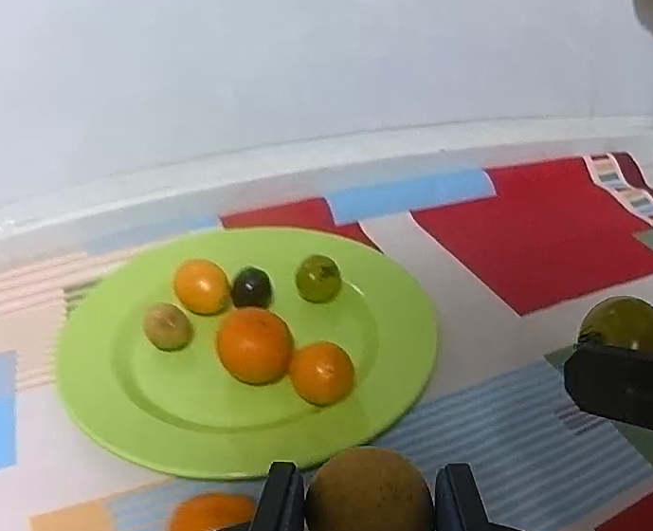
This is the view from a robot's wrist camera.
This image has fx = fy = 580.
Tell me the distance from the viewpoint to the spot at pixel 263,223. Report lengths in cm. Round it. -> 44
Determine whether the spot at pixel 376,500 is located at a distance greater than 4 cm from the camera. -> Yes.
Which is the far one, the spot at pixel 544,119 or the spot at pixel 18,152? -> spot at pixel 544,119
the depth at the spot at pixel 480,108 in cm? Round it. -> 51
From where this photo was taken, how far away is the spot at pixel 206,218 in cm? Round it. -> 44
